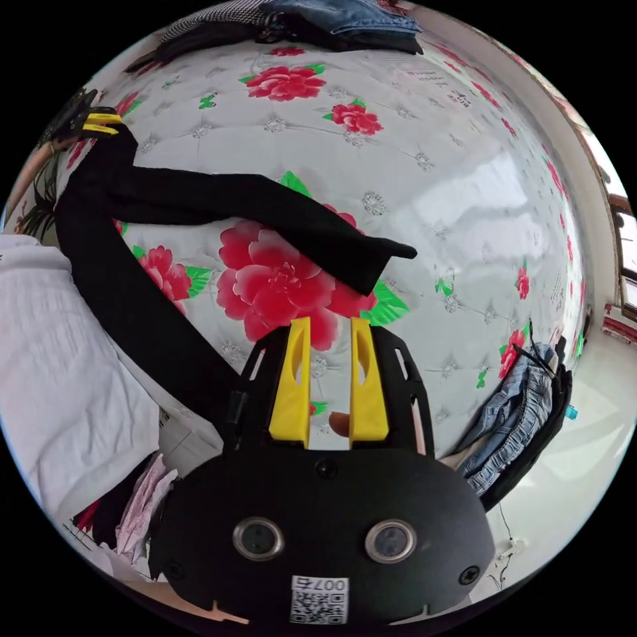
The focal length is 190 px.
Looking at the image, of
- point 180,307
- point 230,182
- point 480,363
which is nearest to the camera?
point 230,182

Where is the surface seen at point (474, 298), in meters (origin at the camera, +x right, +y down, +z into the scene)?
(0.400, -0.069, 0.383)

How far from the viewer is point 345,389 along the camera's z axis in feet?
1.29

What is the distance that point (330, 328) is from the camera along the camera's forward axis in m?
0.36

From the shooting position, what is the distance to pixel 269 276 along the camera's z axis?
0.33 m

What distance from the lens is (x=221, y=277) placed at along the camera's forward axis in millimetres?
316

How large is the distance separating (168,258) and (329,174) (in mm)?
364

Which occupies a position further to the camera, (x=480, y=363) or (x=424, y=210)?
(x=480, y=363)

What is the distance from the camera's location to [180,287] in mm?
311

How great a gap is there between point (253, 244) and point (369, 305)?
0.815ft

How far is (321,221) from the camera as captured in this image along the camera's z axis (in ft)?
0.98

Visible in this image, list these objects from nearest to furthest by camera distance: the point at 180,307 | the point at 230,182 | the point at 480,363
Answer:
the point at 230,182 < the point at 180,307 < the point at 480,363

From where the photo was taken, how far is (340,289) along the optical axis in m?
0.34

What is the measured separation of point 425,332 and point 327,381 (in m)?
0.25

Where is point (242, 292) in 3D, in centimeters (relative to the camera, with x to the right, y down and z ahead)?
(-14.3, -6.2, 32.6)

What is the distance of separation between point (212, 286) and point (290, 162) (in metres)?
0.29

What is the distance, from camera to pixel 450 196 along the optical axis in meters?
0.32

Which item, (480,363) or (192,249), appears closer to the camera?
(192,249)

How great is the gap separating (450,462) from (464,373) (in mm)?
416

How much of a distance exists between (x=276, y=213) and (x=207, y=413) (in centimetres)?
45.1

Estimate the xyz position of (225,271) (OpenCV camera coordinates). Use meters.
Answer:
(-0.175, -0.101, 0.314)

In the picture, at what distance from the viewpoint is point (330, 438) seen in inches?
16.66
